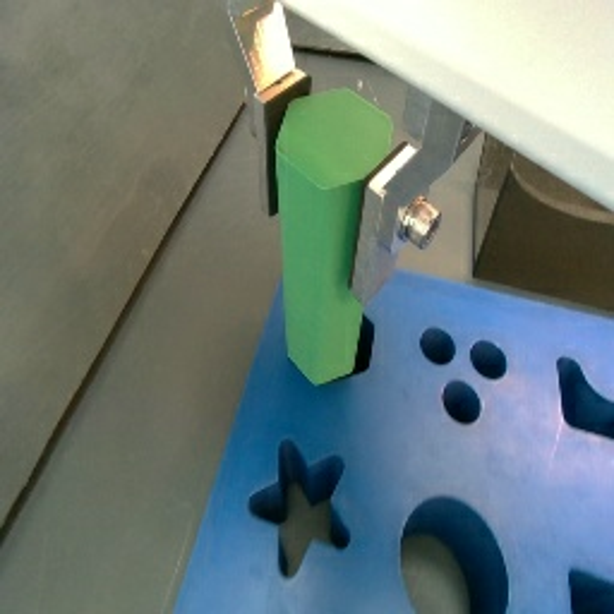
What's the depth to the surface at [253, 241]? About 0.321 m
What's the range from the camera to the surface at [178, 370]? About 0.265 m
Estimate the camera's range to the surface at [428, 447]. About 0.179 m
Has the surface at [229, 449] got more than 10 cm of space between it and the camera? Yes
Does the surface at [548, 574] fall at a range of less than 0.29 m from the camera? Yes
